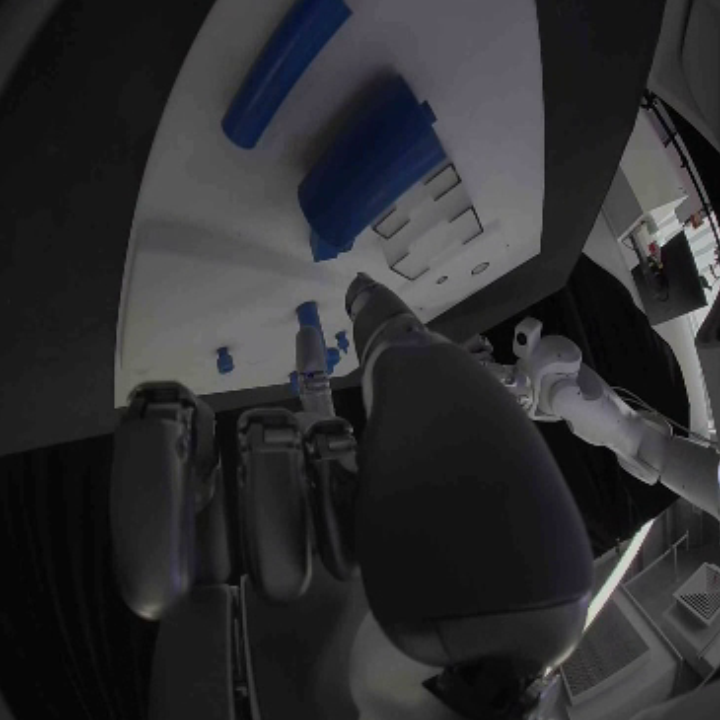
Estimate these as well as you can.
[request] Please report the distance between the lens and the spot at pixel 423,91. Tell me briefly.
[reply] Approximately 9.4 cm.
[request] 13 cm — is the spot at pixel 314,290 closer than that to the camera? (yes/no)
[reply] No.
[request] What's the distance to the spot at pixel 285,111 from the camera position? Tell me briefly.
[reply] About 8.5 cm.
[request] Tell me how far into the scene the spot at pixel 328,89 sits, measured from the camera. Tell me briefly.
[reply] 8.3 cm.
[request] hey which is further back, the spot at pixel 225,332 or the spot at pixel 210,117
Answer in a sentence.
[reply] It's the spot at pixel 225,332.
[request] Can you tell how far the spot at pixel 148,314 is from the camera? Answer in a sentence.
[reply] It's roughly 12.1 cm from the lens.
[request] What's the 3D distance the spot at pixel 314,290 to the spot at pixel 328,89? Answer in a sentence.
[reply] I get 11.3 cm.
